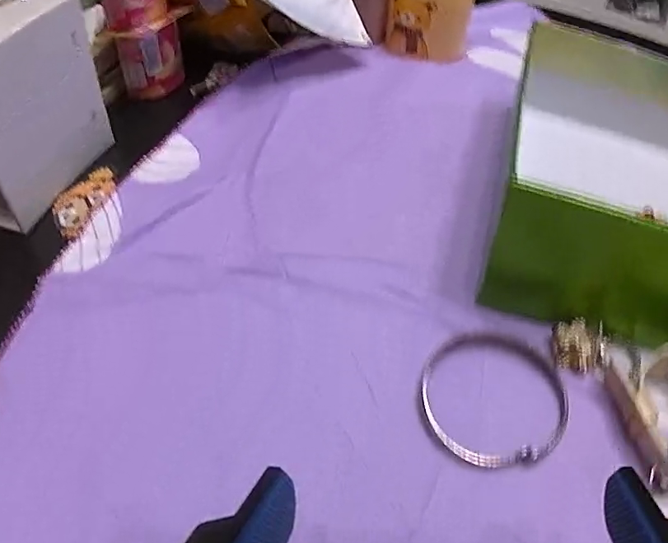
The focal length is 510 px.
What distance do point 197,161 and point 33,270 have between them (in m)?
0.120

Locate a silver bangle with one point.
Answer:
(494, 400)

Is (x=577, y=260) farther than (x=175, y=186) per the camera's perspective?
No

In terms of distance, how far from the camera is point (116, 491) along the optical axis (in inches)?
6.80

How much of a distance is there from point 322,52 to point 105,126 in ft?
0.628

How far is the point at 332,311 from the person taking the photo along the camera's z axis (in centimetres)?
22.5

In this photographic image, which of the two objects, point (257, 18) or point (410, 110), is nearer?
point (410, 110)

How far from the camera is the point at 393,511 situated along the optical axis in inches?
6.47

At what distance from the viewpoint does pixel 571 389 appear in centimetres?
19.3

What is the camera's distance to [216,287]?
9.36 inches

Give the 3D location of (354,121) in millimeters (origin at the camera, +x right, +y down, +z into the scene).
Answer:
(11, -101, 332)

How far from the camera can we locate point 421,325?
0.218m

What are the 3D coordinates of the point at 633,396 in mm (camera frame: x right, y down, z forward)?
(116, 47, 168)

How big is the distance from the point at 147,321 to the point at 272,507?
0.489ft

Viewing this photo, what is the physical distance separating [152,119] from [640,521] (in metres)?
0.379

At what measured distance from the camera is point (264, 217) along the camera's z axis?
0.268 metres

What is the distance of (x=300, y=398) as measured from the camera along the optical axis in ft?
0.646

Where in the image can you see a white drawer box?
(2, 113)

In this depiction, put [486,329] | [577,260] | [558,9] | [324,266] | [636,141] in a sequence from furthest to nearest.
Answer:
[558,9] → [636,141] → [324,266] → [486,329] → [577,260]
